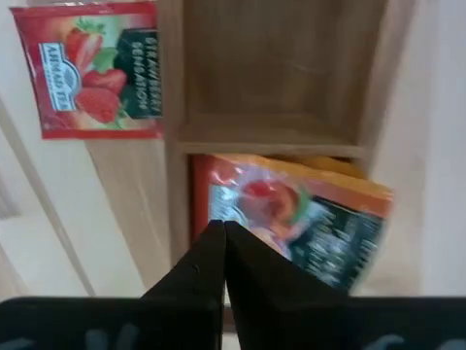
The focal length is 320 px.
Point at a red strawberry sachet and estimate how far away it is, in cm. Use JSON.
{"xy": [91, 67], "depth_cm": 15.0}
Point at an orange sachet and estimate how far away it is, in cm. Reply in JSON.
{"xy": [299, 219], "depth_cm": 12.3}
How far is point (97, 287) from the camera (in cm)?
22.0
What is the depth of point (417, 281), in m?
0.19
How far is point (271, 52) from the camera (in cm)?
14.3
